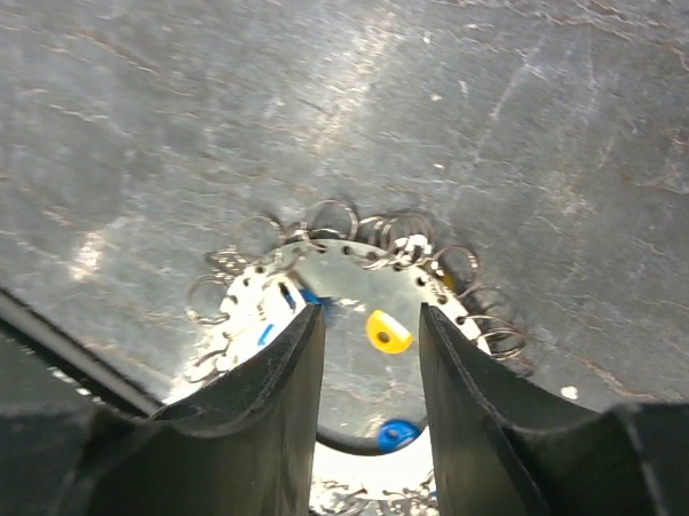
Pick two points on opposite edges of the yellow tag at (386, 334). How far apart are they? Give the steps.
Real span ~ 2.2 cm
Opposite edges: (368, 316), (402, 350)
Apparent span = sqrt((402 - 368)**2 + (350 - 316)**2) = 48 px
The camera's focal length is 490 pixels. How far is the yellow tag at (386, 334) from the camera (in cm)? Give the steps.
Distance from the camera = focal length * real span / apparent span = 490 * 2.2 / 48 = 22.5 cm
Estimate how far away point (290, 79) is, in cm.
19.8
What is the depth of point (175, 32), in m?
0.204
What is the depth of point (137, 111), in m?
0.220
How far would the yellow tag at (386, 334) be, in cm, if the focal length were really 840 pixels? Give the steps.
Distance from the camera = focal length * real span / apparent span = 840 * 2.2 / 48 = 38.5 cm
